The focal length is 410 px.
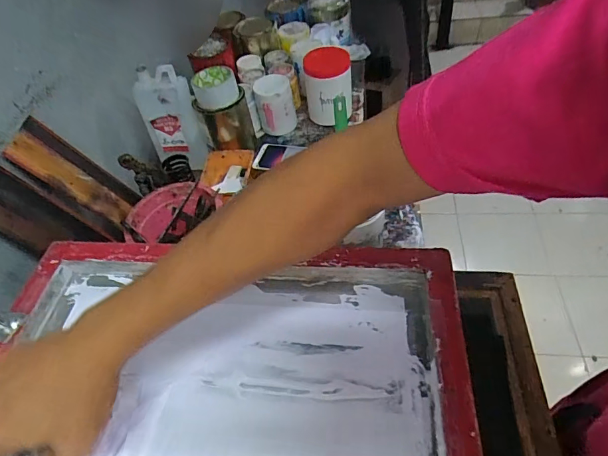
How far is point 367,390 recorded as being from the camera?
1.340 feet

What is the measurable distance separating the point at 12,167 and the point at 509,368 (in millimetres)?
713

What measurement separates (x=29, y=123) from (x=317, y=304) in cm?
53.4

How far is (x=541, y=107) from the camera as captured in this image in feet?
0.687

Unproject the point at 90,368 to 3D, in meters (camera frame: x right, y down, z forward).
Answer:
(-0.154, 0.101, 0.295)

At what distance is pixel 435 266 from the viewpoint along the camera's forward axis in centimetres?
45.9

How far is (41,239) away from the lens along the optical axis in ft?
1.993

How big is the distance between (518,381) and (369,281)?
179 millimetres

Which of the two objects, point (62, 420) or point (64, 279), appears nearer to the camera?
point (62, 420)

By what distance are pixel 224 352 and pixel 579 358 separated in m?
1.328

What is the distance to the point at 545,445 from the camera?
0.370 metres

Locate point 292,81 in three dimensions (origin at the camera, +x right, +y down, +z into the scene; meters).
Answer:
(-0.026, -0.339, 0.940)

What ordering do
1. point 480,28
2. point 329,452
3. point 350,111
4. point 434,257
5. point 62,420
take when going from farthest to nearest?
point 480,28 > point 350,111 > point 434,257 > point 329,452 > point 62,420

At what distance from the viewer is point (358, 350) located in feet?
1.433

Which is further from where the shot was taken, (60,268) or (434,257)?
(60,268)

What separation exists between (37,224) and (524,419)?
664 millimetres

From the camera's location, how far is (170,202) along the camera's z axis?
69.4cm

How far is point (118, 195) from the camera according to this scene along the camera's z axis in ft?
2.378

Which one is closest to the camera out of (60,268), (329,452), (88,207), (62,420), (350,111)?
(62,420)

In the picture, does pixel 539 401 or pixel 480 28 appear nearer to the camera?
pixel 539 401

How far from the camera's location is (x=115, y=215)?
0.702m

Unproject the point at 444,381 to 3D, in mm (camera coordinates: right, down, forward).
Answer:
(128, 140, 379)

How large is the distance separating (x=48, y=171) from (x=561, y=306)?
148.7 centimetres
